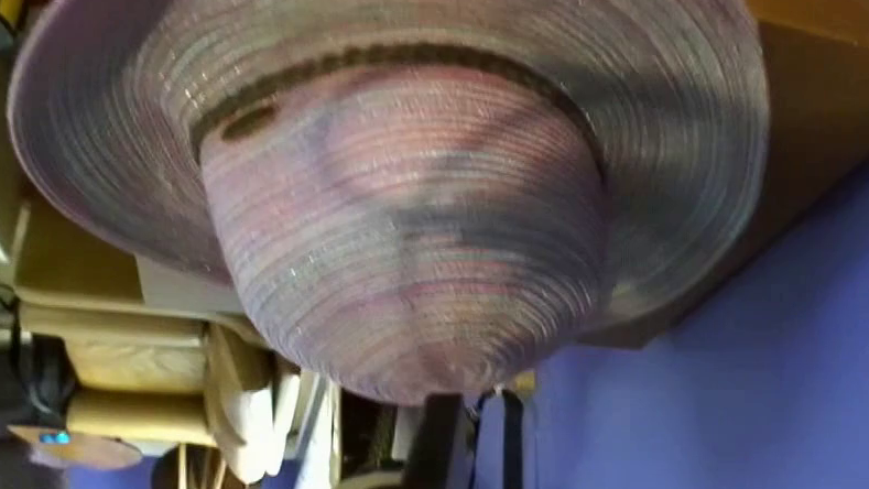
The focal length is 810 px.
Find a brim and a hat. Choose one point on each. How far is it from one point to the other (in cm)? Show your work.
Brim: pixel (194, 10), depth: about 32.0 cm
Hat: pixel (419, 128), depth: about 33.7 cm
Gap across the image: about 9.6 cm
Depth gap = 33.7 - 32.0 = 1.7 cm
Distance = sqrt(gap across the image^2 + depth gap^2) = sqrt(9.6^2 + 1.7^2) = 9.7 cm
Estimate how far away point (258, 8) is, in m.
0.33
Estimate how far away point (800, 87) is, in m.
0.43
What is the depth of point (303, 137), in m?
0.34
